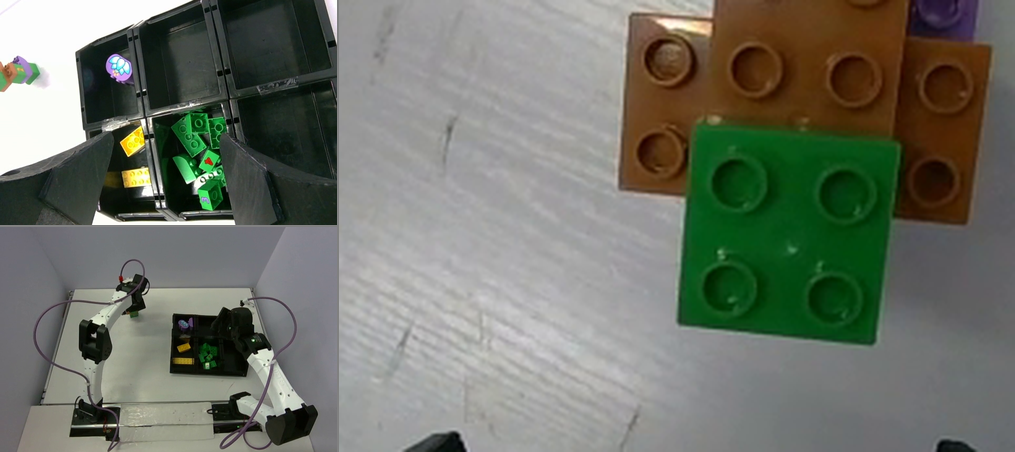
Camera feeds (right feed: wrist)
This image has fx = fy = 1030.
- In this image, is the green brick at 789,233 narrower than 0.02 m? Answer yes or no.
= no
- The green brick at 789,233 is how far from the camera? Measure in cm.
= 15.6
